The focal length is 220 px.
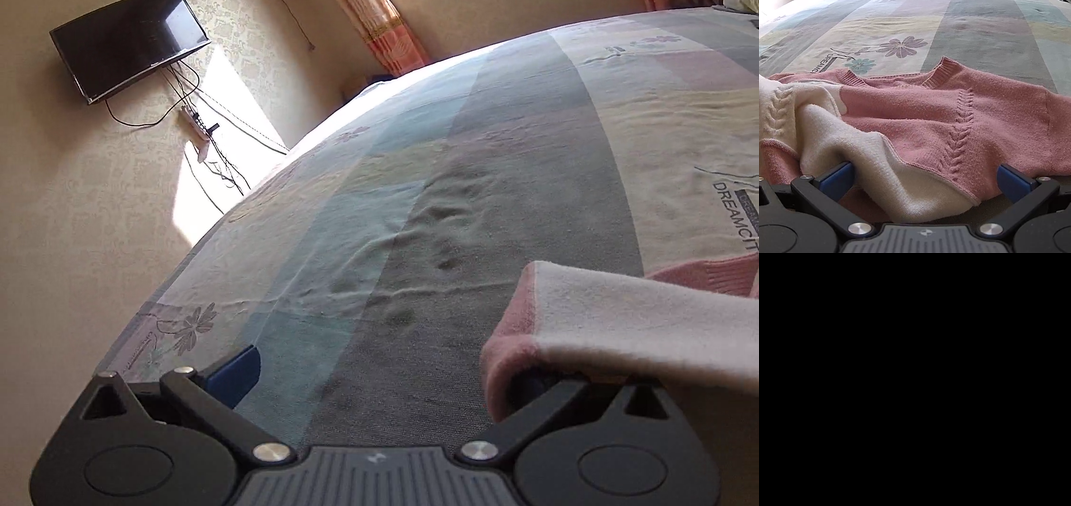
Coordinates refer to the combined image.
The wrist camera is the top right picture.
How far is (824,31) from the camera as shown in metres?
0.619

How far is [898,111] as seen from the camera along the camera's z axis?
10.79 inches

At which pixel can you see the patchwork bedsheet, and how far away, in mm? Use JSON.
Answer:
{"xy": [979, 21], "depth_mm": 532}

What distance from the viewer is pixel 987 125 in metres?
0.237

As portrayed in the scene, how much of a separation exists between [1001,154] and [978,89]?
12.9 cm

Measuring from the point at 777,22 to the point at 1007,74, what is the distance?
1102 millimetres

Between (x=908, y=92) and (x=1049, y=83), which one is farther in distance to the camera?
(x=1049, y=83)

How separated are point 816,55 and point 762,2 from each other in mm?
1924

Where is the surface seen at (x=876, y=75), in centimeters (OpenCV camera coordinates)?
(-7.2, -9.4, 40.6)

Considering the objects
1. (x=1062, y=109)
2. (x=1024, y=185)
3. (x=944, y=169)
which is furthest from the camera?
(x=1062, y=109)

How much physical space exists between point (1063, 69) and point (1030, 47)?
0.099 metres

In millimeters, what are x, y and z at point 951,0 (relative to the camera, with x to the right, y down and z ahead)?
(127, -456, 708)

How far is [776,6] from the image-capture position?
1.750m

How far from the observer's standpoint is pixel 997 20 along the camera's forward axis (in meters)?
0.533

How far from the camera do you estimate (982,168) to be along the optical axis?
0.192 meters

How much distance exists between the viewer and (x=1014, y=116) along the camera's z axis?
0.263 m

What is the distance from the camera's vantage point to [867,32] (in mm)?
562

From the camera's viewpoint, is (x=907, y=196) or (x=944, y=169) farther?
(x=944, y=169)
